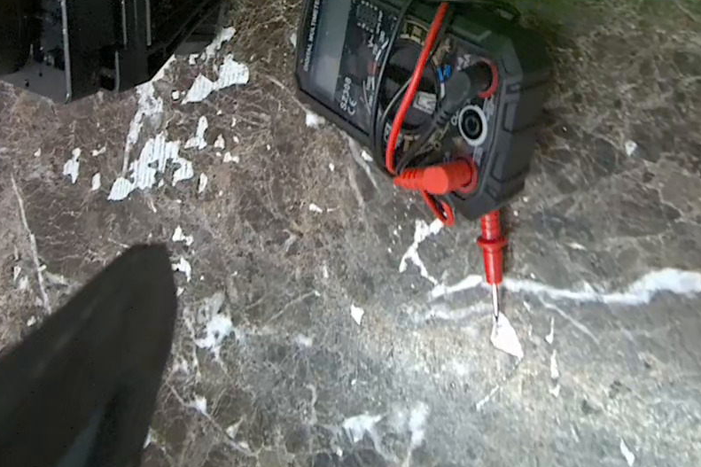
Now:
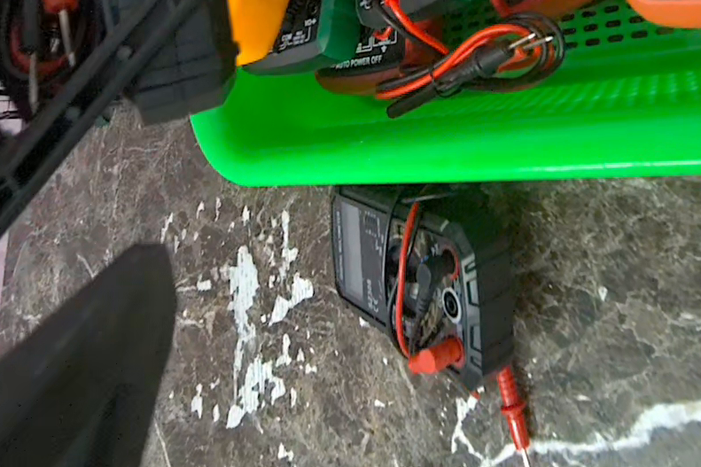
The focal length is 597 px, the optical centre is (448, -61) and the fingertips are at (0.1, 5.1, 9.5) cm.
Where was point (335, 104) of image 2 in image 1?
out of view
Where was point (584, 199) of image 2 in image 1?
[632, 47]
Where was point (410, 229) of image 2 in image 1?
[434, 31]
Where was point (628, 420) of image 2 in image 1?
[628, 277]
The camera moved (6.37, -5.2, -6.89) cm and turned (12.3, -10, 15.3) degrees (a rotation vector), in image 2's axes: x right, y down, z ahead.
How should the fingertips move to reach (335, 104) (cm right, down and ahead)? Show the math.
Same point in image 1: out of view, so can't triangulate
Depth by eye ≈ 35.0 cm
Right of the camera ≈ -6.6 cm
Down from the camera ≈ 9.0 cm
Offset = (right, down, depth) - fingertips = (-6.6, 9.0, 35.0) - (0.1, 5.1, 9.5) = (-6.7, 3.9, 25.5) cm
Is that point where the fingertips would close? no
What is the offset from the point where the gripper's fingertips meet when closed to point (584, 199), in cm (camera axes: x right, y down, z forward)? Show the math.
Same point in image 1: (632, 47)
Lens distortion: small
Without the rotation = (632, 47) rotated by (-12.3, 10, -15.3) degrees = (812, 123)
Disparity in x = 812 - 584 = 228 px
Pixels from centre = 812 - 448 = 364 px
Depth = (focal length × move right - pixels from centre × move ahead) / disparity = (597 × 6.37 - 364 × (-6.89)) / 228 = (3802.89 - (-2507.96)) / 228 = 6310.85 / 228 = 27.7 cm
Right of the camera ≈ 6.3 cm
Down from the camera ≈ 11.3 cm
Offset = (right, down, depth) - fingertips = (6.3, 11.3, 27.7) - (0.1, 5.1, 9.5) = (6.2, 6.2, 18.2) cm
Is that point where the fingertips would close? no
